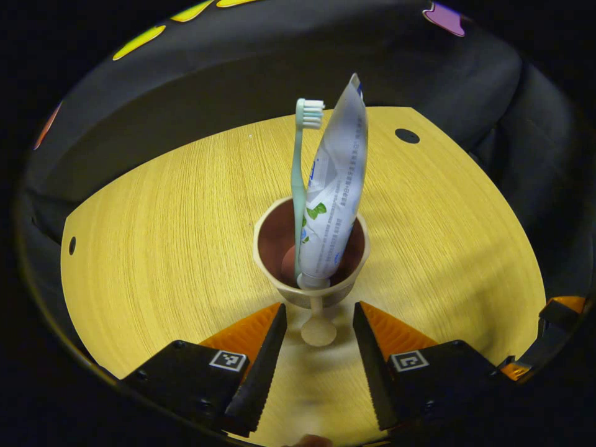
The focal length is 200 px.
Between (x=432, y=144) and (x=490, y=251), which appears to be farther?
(x=432, y=144)

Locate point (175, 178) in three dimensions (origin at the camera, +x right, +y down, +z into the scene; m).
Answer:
(-0.219, -0.089, 0.295)

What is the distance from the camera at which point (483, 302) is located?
16.5cm

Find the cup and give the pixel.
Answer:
[315, 298]

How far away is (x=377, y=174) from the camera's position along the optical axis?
26.5cm

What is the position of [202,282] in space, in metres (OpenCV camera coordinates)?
(-0.118, 0.080, 0.213)

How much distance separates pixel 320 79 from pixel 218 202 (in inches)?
12.03

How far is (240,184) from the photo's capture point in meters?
0.272

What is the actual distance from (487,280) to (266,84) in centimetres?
51.3

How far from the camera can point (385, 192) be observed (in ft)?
0.823

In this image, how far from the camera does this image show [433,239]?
21.6 cm

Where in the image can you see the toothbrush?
(300, 180)

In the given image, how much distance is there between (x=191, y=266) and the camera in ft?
0.732

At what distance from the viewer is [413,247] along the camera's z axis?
8.39 inches

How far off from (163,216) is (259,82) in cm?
29.7

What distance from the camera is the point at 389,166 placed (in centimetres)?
27.2

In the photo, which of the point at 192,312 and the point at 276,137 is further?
the point at 276,137

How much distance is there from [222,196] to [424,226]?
11.10 inches
